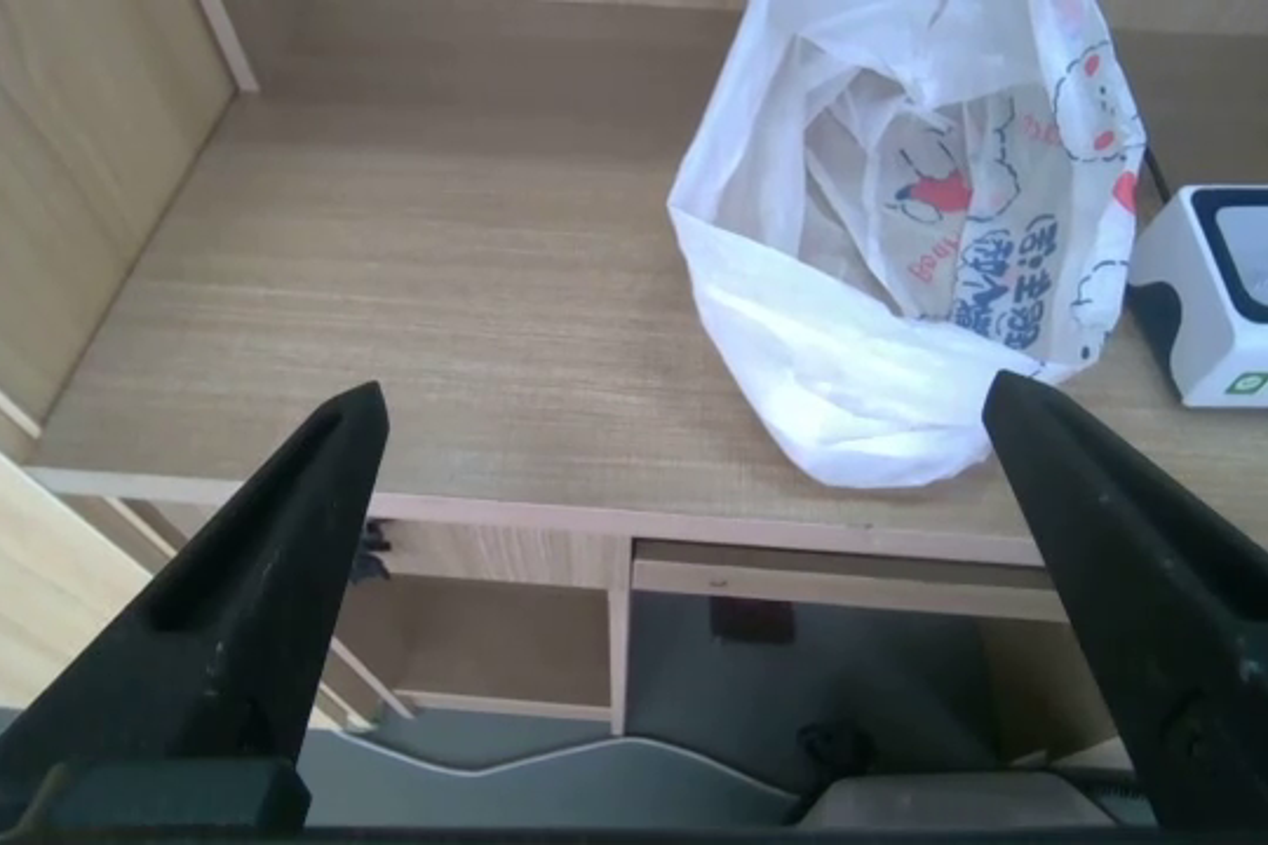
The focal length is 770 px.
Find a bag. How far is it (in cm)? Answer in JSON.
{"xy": [900, 200], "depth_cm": 50.2}
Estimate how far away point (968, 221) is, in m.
0.490
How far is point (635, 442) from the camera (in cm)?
40.4
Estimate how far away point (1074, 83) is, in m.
0.428
